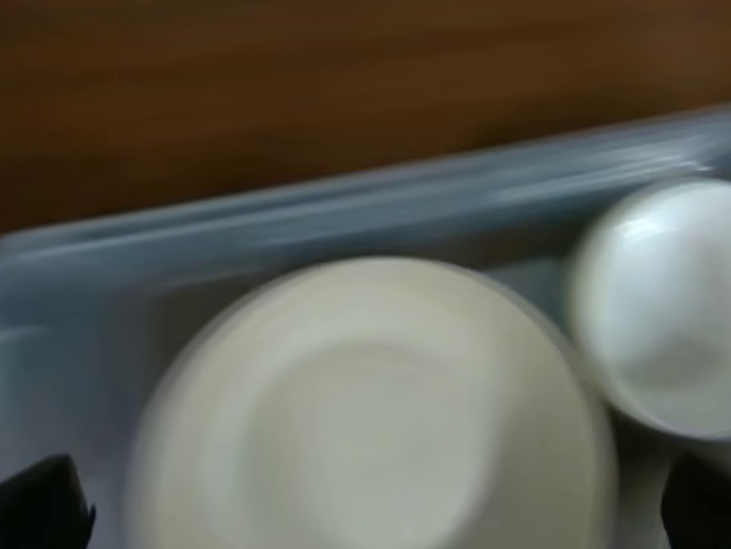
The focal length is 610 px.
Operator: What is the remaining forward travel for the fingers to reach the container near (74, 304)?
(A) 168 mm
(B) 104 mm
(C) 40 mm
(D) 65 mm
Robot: A
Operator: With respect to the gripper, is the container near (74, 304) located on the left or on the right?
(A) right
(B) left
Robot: B
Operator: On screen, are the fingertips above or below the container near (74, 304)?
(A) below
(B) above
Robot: A
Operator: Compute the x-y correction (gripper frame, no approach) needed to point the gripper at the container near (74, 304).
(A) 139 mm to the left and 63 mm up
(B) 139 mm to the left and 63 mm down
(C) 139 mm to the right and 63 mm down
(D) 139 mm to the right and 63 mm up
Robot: B
